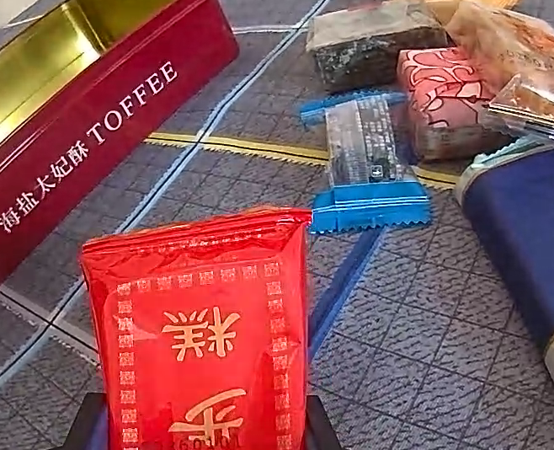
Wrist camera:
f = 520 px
1. Range to the tin near (71, 149)? Answer in a sentence.
The tin near (71, 149) has a depth from the camera of 23.3 centimeters.
2. I want to know how far the spot at (127, 388) is from the camera. Answer in a sentence.
The spot at (127, 388) sits 10.7 centimeters from the camera.
3. camera to the blue-ended bar near (366, 158) distance pls
Answer in a sentence.
The distance between the lens and the blue-ended bar near (366, 158) is 17.5 centimeters.
4. Give an estimate of the distance between the pink packet near (442, 99) and the tin near (71, 149). Answer in a sentence.
Measured point to point, the pink packet near (442, 99) and the tin near (71, 149) are 16.7 centimeters apart.
5. Can you tell how far the red sachet near (206, 419) is from the camera? Answer in a sentence.
Measured from the camera, the red sachet near (206, 419) is 10.4 centimeters away.
6. What depth would a depth sensor at the camera report for the grey block near (375, 40)? Answer in a sentence.
The z-distance from the camera to the grey block near (375, 40) is 21.6 centimeters.
